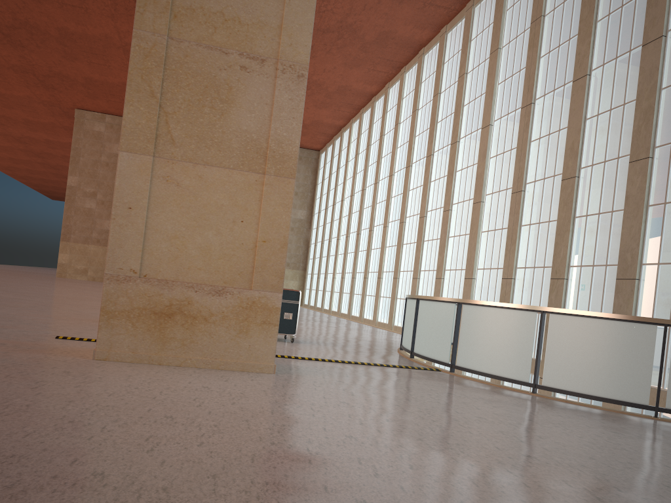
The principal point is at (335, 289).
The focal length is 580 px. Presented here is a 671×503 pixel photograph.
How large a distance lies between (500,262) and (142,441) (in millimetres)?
20935

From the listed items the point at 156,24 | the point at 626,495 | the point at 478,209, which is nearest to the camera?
the point at 626,495

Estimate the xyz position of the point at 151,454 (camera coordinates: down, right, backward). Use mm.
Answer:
(1419, -1583, -4992)

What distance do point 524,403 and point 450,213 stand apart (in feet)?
66.0

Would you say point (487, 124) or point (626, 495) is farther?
point (487, 124)

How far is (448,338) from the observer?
1394 cm

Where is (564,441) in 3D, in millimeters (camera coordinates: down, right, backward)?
(1956, 2953, -7476)

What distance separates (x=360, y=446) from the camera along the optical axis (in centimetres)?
605

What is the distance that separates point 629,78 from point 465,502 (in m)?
17.5

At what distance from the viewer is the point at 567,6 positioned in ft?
70.8

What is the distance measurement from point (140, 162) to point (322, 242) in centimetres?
4855

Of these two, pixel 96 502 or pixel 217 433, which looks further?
pixel 217 433

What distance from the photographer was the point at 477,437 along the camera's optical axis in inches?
279

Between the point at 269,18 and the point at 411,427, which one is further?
the point at 269,18

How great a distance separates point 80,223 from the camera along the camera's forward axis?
59.6 metres

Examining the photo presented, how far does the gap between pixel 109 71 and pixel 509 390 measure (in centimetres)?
4562

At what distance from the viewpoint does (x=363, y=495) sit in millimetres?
4563

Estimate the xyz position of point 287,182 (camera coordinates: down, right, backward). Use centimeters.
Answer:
(-192, -86, -1040)

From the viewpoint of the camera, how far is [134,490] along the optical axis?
4.13m

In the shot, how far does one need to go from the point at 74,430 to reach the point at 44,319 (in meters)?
11.3

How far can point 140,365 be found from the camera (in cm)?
961

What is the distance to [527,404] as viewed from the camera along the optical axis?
10213mm

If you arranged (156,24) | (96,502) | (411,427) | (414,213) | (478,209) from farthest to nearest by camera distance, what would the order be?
1. (414,213)
2. (478,209)
3. (156,24)
4. (411,427)
5. (96,502)
